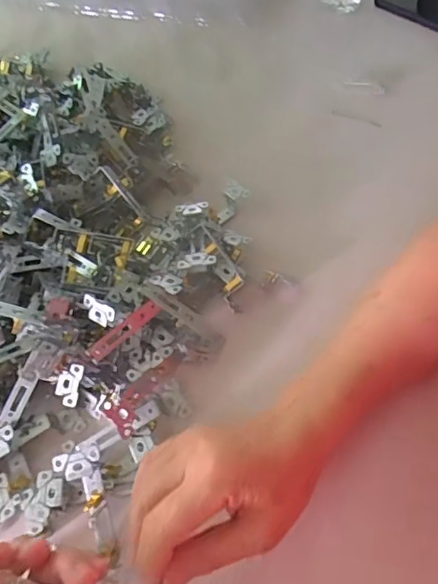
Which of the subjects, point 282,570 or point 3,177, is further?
point 3,177

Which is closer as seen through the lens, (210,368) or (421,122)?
(210,368)

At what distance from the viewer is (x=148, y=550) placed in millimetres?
309

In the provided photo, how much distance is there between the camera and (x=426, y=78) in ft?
1.866

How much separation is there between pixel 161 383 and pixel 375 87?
42.8 cm

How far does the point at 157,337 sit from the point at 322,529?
215 millimetres

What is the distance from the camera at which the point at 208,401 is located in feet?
1.447

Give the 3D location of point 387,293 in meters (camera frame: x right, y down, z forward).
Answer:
(0.134, 0.000, 0.382)

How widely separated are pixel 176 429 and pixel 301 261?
190 millimetres

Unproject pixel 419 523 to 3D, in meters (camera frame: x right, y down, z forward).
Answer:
(0.171, 0.193, 0.421)

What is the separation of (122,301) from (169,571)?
0.688 ft

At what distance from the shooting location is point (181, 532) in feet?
1.012

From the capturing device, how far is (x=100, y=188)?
530 millimetres

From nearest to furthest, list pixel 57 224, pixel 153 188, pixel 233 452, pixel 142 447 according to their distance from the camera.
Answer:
pixel 233 452 < pixel 142 447 < pixel 57 224 < pixel 153 188

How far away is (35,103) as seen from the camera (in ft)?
1.641

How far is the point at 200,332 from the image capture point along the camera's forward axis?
1.456ft

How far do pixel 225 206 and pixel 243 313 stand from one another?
0.127 m

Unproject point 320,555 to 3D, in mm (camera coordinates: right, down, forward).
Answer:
(88, 217, 428)

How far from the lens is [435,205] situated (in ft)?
1.750

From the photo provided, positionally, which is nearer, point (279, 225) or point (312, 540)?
point (312, 540)

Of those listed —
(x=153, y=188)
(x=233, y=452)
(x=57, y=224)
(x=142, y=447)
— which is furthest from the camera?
(x=153, y=188)

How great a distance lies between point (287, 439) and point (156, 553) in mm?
100

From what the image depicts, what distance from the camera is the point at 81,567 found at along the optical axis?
32.0cm
